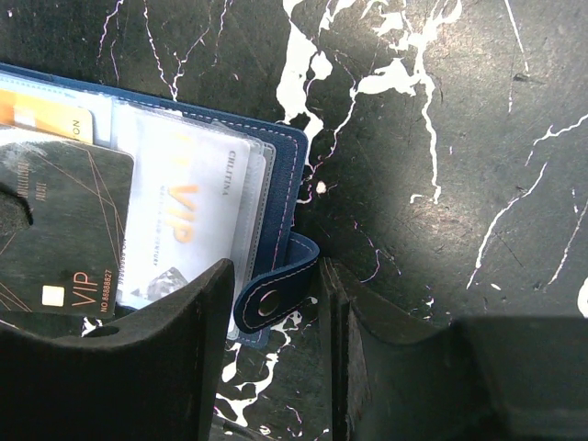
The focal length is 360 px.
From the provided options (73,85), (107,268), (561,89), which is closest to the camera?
(561,89)

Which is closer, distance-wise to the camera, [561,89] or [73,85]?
[561,89]

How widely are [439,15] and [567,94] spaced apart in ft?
0.157

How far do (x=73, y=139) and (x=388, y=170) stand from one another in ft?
0.398

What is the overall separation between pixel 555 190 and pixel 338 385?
0.101 m

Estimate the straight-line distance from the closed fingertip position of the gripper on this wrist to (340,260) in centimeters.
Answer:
2.7

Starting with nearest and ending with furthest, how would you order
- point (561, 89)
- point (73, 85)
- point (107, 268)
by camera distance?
point (561, 89) → point (73, 85) → point (107, 268)

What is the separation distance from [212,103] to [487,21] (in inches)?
3.76

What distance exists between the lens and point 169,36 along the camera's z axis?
0.424ft

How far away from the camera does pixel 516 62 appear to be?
0.113 metres

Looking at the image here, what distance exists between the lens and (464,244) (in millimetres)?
138

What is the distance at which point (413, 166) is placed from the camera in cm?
13.1

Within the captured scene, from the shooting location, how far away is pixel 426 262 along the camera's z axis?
14.4 centimetres

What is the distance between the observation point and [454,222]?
0.446 ft

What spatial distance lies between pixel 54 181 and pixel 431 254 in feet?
0.502

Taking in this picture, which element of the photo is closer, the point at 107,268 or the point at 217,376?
the point at 217,376

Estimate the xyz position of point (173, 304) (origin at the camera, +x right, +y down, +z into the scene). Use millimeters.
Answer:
(-31, 21, 93)

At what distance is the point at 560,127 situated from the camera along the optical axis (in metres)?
0.118

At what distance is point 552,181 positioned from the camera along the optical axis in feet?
0.408

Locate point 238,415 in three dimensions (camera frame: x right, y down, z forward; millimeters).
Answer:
(-31, 106, 198)

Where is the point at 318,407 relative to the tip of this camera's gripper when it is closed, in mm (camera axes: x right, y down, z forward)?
(20, 77, 35)

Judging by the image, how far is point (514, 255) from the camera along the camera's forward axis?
0.448 feet

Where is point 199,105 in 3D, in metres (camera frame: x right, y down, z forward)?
(-0.036, -0.045, 0.137)

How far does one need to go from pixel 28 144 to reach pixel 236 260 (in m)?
0.092

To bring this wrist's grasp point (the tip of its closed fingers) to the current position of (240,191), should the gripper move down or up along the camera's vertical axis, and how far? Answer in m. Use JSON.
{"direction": "up", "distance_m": 0.029}

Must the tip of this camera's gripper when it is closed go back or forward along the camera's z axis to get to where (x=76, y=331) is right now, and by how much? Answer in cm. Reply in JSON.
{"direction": "forward", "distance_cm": 4.6}
